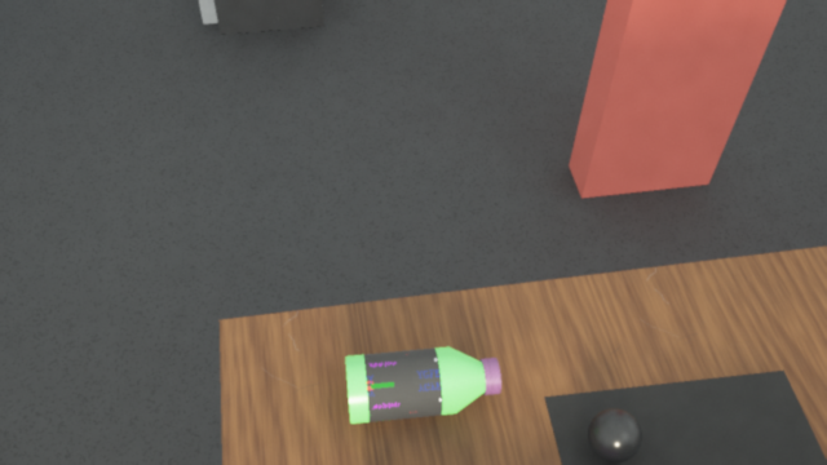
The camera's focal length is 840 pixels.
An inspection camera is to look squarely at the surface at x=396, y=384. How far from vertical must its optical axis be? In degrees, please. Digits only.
28
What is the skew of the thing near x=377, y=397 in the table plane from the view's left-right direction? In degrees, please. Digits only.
7
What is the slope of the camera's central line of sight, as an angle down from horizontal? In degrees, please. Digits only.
50
